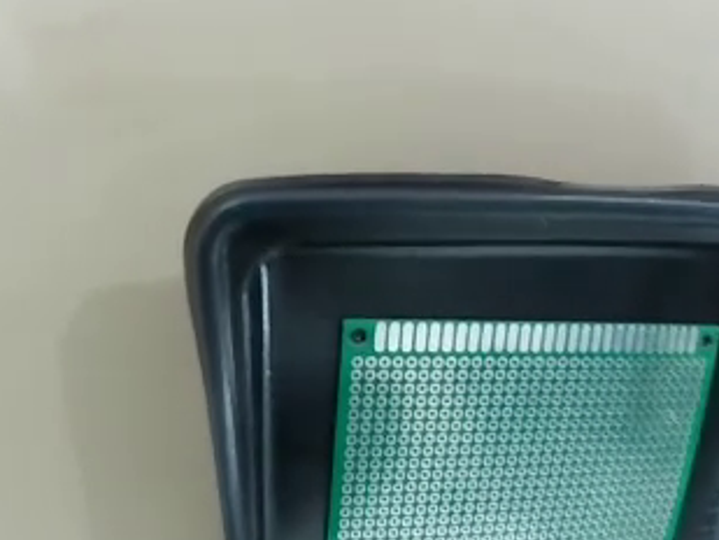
Prompt: Compute the depth of the green perforated rectangular BCB near (515,520) in camera coordinates. No need to be exact. Tell me briefly.
Response: About 16 cm.

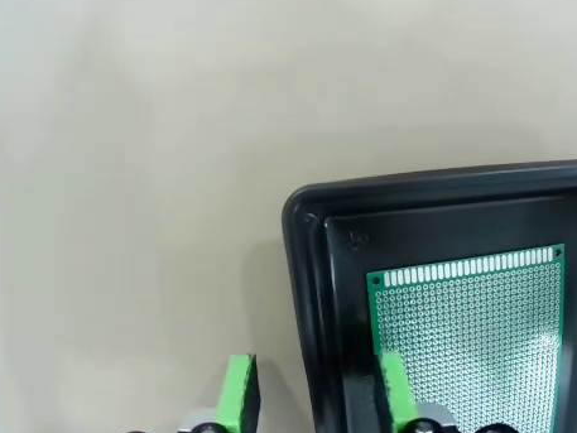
Prompt: Compute the depth of the green perforated BCB near (481,335) in camera coordinates. No need to be exact. Tell me briefly.
Response: About 16 cm.

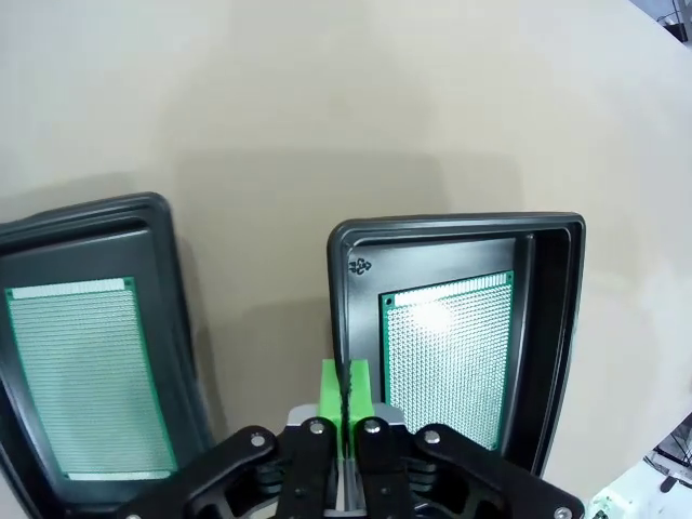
Prompt: Compute the depth of the green BCB near (87,377) in camera coordinates. No need to be exact. Tell me briefly.
Response: About 17 cm.

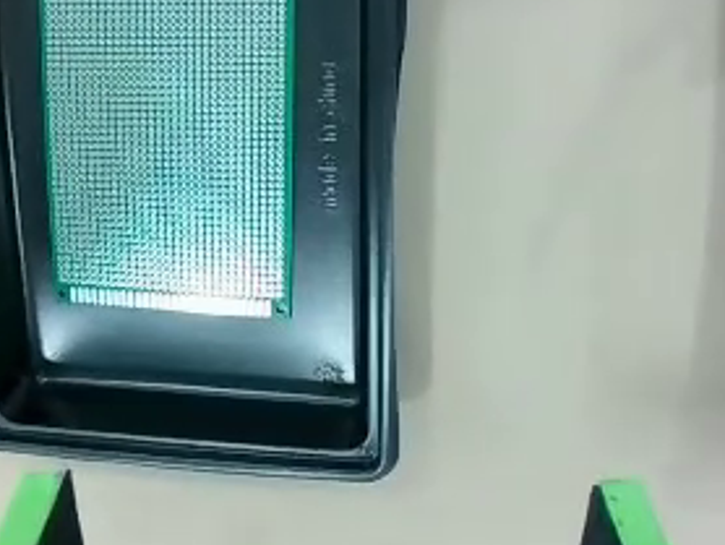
Prompt: Compute the depth of the BCB near (170,126) in camera coordinates. No need to be exact. Tell me briefly.
Response: About 28 cm.

